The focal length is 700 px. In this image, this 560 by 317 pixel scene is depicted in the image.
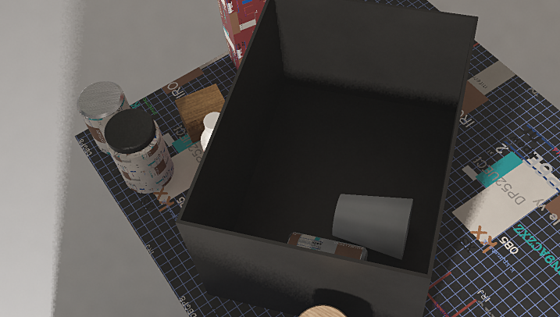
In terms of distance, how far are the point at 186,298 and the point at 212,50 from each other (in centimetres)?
147.6

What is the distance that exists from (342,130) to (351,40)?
15.5 centimetres

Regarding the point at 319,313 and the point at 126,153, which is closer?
the point at 319,313

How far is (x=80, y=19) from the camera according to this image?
2.50 metres

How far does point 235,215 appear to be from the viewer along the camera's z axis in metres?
1.05

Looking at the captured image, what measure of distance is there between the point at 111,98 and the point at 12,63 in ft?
4.94

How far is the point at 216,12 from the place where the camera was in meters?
2.46

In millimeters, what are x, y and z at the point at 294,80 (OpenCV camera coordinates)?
(25, -133, 1187)

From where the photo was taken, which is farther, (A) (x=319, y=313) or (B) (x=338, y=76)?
(B) (x=338, y=76)

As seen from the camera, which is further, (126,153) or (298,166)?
(298,166)

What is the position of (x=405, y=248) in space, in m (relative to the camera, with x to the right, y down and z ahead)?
(0.183, 0.131, 1.014)

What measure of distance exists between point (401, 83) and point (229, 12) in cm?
29.7

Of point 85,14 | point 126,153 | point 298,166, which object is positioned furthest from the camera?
point 85,14

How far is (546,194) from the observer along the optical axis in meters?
1.04

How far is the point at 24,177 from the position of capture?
214.5 centimetres

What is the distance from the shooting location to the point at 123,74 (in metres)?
2.34

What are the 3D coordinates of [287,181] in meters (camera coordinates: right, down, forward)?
(0.012, 0.036, 1.094)

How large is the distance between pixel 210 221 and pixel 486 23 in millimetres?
1678

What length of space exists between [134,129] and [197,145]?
6.02 inches

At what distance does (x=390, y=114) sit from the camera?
1148 mm

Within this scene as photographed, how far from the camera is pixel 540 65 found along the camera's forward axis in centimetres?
220.6

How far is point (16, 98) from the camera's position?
2.32 metres

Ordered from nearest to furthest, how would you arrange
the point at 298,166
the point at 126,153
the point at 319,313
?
the point at 319,313
the point at 126,153
the point at 298,166
